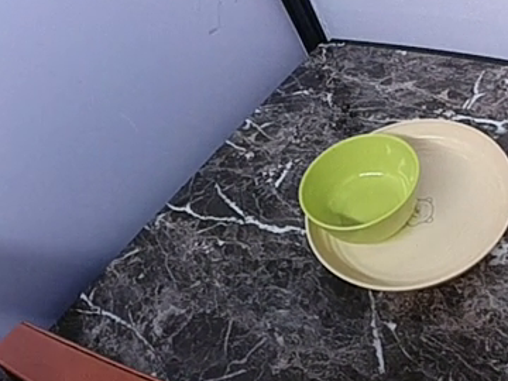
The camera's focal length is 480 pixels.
Would you say the green bowl at x=357, y=189 is wider than 8 inches? Format: JSON
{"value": false}
Compared to the beige plate at x=467, y=182, does the green bowl at x=357, y=189 lie to the left or the right in this wrist-camera image? Format: JSON
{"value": "left"}
